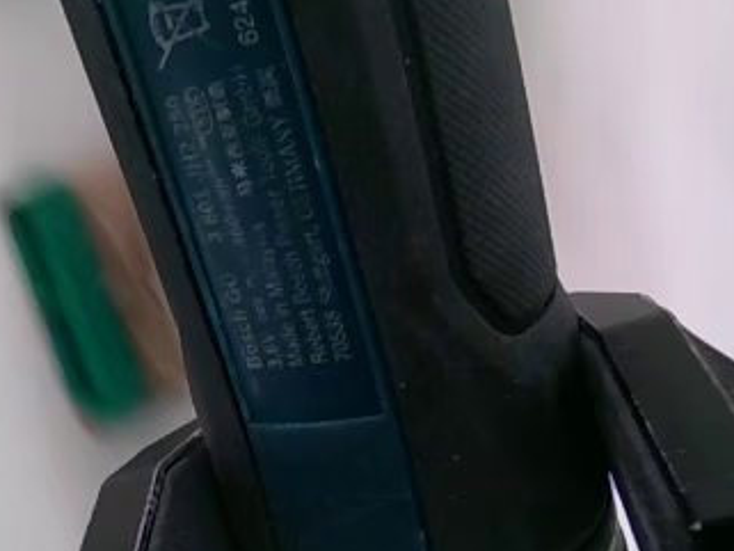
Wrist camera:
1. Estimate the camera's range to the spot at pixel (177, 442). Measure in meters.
0.084 meters
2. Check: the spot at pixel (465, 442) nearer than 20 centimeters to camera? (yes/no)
Yes
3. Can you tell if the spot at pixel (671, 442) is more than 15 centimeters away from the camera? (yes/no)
No
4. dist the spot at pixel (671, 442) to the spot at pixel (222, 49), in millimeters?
42 millimeters
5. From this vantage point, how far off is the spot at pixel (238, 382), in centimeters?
7.1 centimeters
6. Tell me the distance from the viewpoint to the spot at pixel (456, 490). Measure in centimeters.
7.3 centimeters
